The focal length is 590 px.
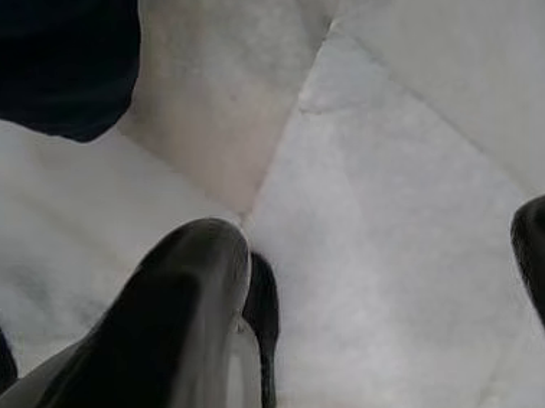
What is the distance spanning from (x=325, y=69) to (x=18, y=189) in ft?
1.105

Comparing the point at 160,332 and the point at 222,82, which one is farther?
the point at 222,82

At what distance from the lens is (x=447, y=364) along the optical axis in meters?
0.598

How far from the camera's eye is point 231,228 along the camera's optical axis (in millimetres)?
100

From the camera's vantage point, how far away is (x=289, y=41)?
1.963 feet

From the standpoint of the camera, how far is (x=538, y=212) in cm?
9.2

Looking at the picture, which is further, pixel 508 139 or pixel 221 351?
pixel 508 139

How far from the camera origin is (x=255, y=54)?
600mm

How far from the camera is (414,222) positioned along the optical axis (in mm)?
595

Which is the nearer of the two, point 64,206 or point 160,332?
point 160,332

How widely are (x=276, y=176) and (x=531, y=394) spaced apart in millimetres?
352

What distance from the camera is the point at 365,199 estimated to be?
0.597 m

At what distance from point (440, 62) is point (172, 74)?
271 millimetres

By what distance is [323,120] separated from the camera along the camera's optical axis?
597 millimetres

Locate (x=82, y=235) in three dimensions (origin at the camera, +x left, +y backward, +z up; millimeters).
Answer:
(194, -613, -32)

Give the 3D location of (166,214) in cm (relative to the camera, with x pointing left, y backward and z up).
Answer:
(10.7, -60.7, -1.0)

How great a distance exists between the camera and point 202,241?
8.9 cm

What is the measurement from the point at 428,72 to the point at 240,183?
0.726ft

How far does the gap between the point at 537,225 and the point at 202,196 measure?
1.724 ft

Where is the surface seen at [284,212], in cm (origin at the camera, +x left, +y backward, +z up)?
(-1.4, -60.1, -0.8)

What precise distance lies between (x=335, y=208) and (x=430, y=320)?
0.504 feet
